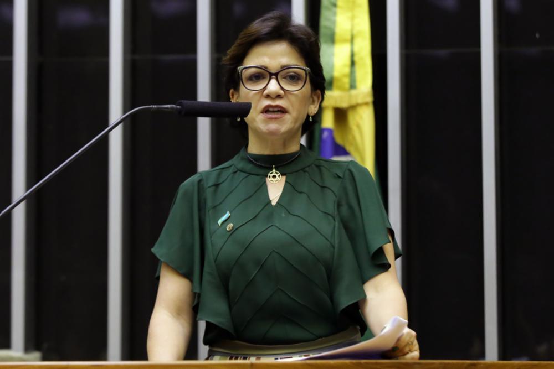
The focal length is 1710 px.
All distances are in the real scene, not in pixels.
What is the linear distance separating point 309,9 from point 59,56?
5.12 ft

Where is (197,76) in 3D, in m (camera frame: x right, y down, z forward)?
(-0.47, -0.64, 10.06)

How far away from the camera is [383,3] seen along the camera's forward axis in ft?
32.4

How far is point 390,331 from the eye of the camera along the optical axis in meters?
3.13

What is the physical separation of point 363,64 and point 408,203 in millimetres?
1071

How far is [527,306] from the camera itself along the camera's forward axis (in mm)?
9602

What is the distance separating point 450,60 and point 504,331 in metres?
1.59

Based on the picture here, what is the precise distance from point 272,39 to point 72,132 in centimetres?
580

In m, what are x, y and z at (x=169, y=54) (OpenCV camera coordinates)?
(-0.65, -0.78, 10.28)

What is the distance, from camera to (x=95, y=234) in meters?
10.2

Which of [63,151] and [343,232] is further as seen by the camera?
[63,151]

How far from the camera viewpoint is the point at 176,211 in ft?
14.9

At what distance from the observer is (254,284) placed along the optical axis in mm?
4219

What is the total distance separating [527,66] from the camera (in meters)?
9.68

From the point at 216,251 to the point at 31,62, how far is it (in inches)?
238

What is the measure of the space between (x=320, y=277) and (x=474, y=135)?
5.65 m

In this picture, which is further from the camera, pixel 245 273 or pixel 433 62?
pixel 433 62

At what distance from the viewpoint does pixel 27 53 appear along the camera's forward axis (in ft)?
33.0

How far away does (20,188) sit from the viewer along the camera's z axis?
32.6 feet

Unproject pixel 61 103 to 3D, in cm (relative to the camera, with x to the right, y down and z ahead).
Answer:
(-129, -48, 1023)

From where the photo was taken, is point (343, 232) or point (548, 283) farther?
point (548, 283)
